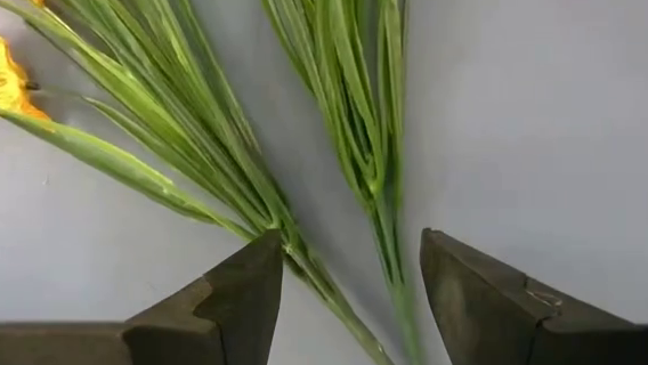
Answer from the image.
**Which is more close to camera, the spot at pixel x=540, y=136 or the spot at pixel x=195, y=229?**
the spot at pixel x=540, y=136

**For this image, determine the depth of the spot at pixel x=231, y=160. (in millimeters)**
128 mm

**Depth estimate for the spot at pixel x=183, y=161, please. (in millimeters)**
131 mm

**How far away from the viewer does the spot at pixel x=405, y=319 sit? (in millimeters)**
129 mm

**What's the z-distance of the spot at pixel x=423, y=25 from the camera? (in millimeters)**
117 mm

**Could you estimate how far the spot at pixel x=323, y=9 is from the camera? (in millimeters)**
112 mm

